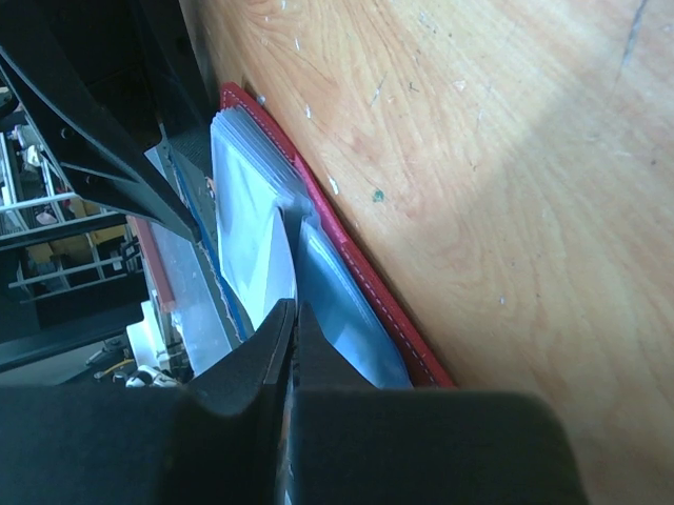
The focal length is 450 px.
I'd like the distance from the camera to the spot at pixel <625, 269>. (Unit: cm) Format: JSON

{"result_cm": 7.1}

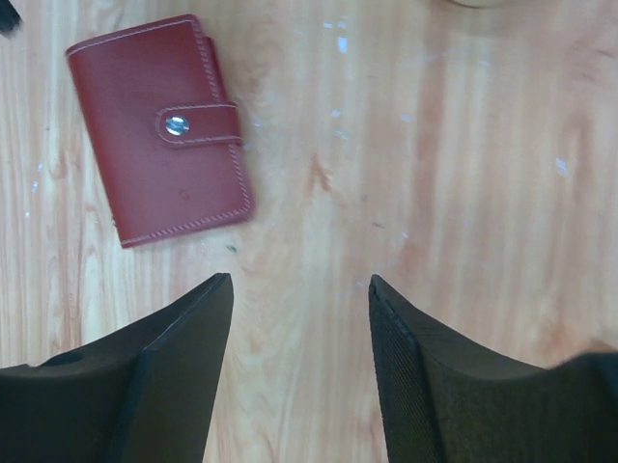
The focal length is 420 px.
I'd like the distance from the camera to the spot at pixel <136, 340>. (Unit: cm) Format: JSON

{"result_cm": 8.6}

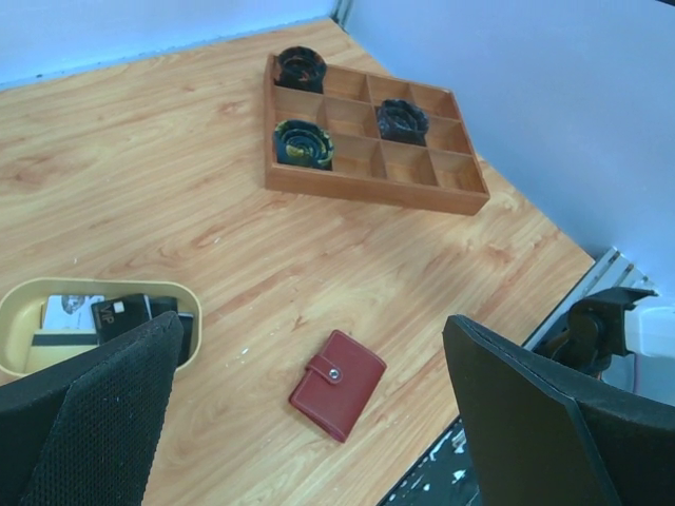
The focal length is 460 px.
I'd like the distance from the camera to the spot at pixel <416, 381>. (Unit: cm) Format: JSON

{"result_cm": 56.0}

